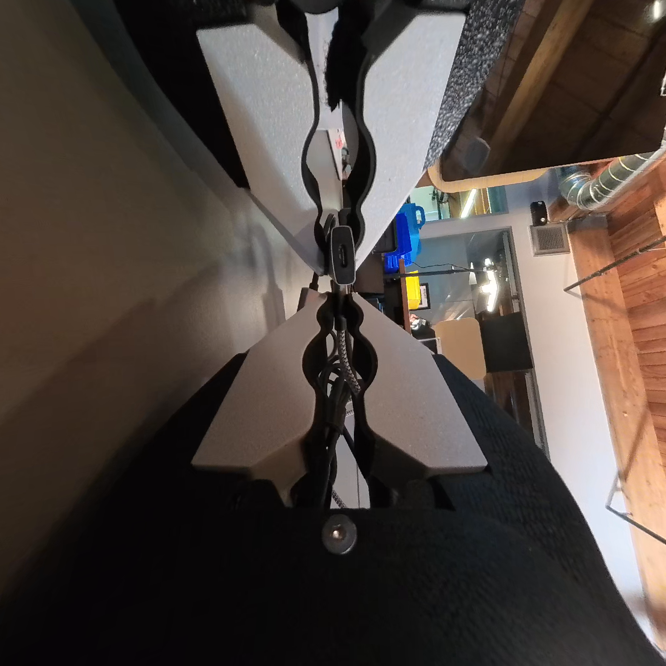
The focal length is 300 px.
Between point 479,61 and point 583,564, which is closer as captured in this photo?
point 583,564

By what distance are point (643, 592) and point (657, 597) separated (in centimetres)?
12.3

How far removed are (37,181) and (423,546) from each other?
3.87 inches

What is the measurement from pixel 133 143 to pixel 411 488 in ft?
0.37

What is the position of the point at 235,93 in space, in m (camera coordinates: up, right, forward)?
(0.062, -0.025, 0.077)

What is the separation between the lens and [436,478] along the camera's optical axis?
0.06m

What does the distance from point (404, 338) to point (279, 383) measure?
44 mm

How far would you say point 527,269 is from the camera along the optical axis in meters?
3.73

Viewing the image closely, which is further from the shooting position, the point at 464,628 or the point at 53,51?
the point at 53,51

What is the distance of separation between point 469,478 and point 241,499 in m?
0.05

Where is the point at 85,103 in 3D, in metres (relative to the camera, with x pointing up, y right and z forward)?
(0.055, -0.058, 0.072)

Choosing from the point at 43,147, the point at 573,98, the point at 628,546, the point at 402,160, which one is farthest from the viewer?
the point at 628,546

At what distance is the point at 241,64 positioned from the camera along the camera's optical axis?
0.07 metres

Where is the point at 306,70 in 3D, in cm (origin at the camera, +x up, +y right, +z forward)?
(6.7, -0.6, 7.5)

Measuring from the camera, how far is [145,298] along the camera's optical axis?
0.09m

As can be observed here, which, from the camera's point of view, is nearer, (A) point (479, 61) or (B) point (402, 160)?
(A) point (479, 61)

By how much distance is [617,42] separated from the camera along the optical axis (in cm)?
44.8

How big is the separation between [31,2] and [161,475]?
0.329 ft

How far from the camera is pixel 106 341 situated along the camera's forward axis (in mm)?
75

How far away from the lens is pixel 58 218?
0.214 feet

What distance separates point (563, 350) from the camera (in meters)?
3.52

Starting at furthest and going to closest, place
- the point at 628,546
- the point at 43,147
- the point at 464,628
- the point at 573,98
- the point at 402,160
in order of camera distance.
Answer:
the point at 628,546 > the point at 573,98 > the point at 402,160 > the point at 43,147 > the point at 464,628

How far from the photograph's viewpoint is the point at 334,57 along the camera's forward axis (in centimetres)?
9.1
